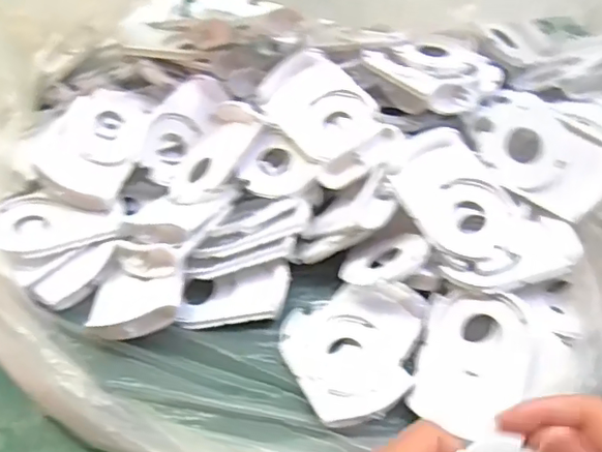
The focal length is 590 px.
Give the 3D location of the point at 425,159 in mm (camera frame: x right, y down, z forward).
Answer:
(79, -42, 376)

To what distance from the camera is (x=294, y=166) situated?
0.399 m

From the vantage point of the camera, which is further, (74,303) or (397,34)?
(397,34)

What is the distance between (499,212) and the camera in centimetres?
36.5

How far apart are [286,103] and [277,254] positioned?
0.106 m

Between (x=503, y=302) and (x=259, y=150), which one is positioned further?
(x=259, y=150)

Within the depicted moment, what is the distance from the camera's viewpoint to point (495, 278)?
0.349 m

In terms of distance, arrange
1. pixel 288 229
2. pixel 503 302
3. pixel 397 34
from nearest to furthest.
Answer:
pixel 503 302 < pixel 288 229 < pixel 397 34

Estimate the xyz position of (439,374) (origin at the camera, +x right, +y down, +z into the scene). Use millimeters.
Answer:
(79, 85, 340)

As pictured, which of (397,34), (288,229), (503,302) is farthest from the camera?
(397,34)

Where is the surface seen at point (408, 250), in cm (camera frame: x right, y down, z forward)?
(6.5, 1.5, 36.0)

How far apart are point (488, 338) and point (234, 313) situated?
0.507 ft

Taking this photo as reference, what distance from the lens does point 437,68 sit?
401 millimetres

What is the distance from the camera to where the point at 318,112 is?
1.325 ft

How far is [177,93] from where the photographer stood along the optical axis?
430mm

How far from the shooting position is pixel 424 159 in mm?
376

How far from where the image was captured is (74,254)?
38.9 cm

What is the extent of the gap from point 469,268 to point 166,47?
292mm

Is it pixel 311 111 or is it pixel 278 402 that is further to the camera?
pixel 311 111

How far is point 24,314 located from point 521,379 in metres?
0.282

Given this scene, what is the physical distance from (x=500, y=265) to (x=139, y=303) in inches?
8.91

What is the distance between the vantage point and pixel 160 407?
0.337 metres

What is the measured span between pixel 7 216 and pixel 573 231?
366 mm
